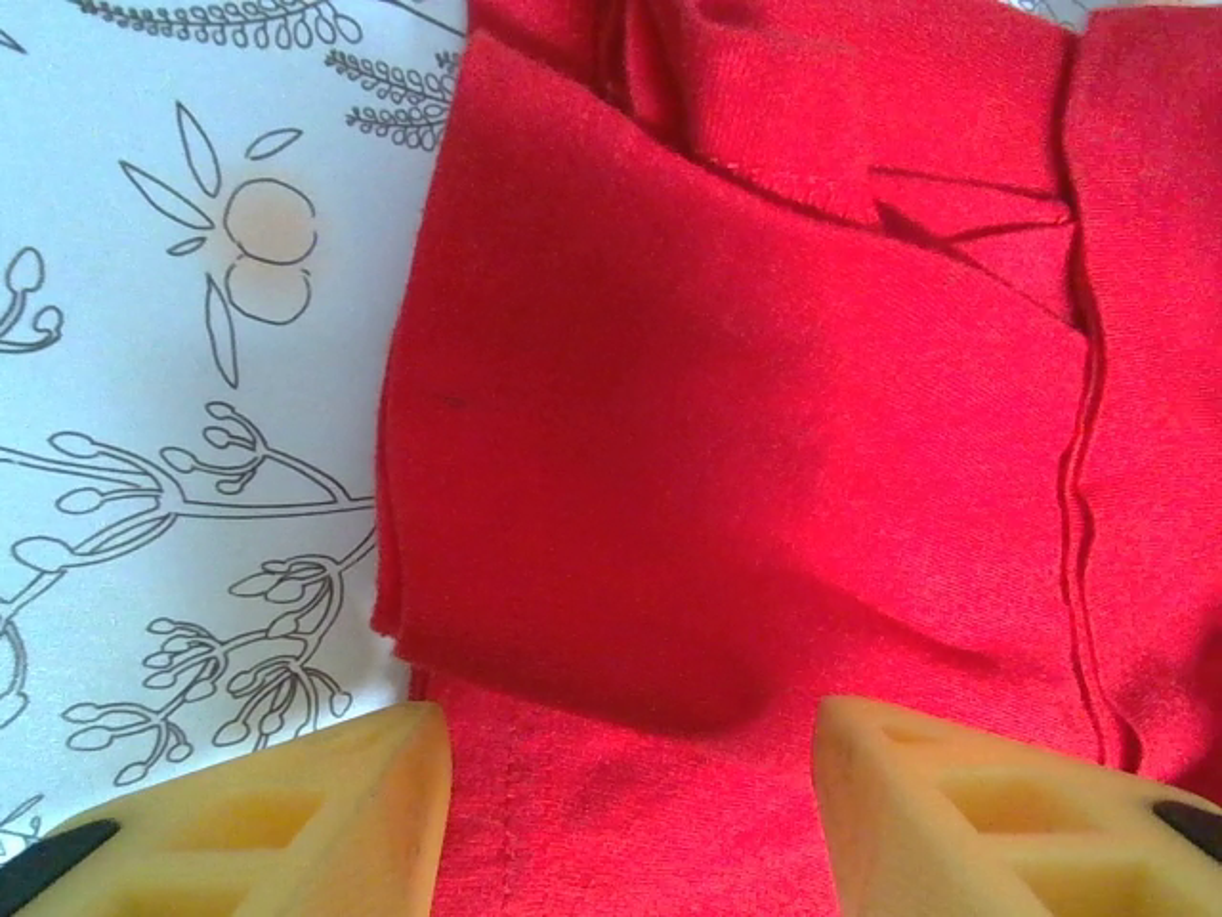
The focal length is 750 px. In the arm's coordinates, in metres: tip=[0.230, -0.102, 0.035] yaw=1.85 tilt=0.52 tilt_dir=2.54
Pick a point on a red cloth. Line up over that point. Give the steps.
Red cloth: at (804, 377)
Going straight down, the gripper lands at: (606, 704)
Error right in the image ≈ 0.032 m
Error up in the image ≈ 0.044 m
Image right, in the arm's axes = (cos(yaw), sin(yaw)) = (cos(1.85), sin(1.85)) = (-0.276, 0.961)
Image up, in the arm's axes = (-sin(yaw), cos(yaw)) = (-0.961, -0.276)
Move = error right × image right + error up × image up = 0.032 × (-0.276, 0.961) + 0.044 × (-0.961, -0.276) = (-0.051, 0.019) m
New position = tip + move = (0.230, -0.102) + (-0.051, 0.019) = (0.179, -0.083) m
Distance to move = √((-0.051)² + 0.019²) = 0.054 m
Lined up before the move (within 0.02 m)? 0.054 ≥ 0.02, so no
